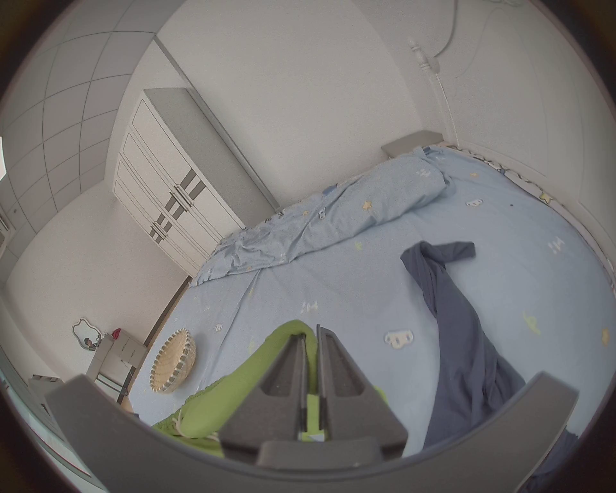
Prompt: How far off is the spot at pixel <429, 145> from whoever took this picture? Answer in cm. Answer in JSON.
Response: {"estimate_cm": 67.0}

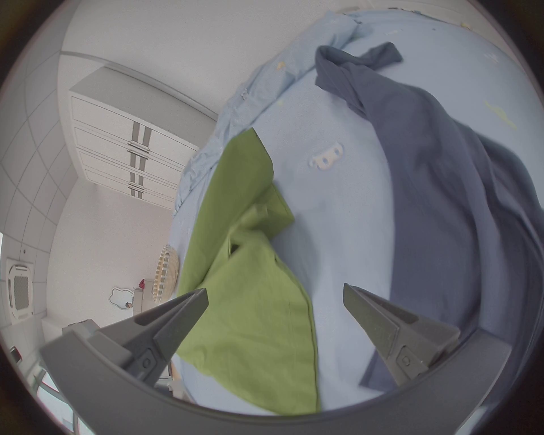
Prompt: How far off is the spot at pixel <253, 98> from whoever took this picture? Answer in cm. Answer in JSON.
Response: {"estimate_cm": 39.8}

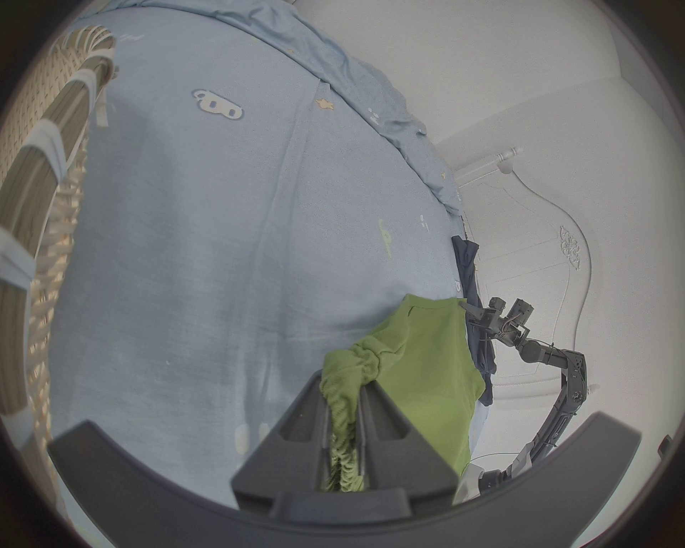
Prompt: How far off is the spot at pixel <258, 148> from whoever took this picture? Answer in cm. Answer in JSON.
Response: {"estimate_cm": 12.6}

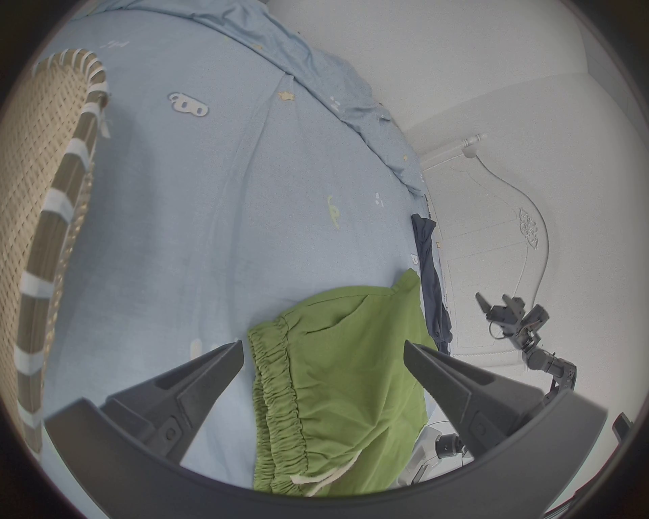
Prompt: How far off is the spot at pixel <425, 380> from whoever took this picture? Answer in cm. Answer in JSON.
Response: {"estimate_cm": 6.9}

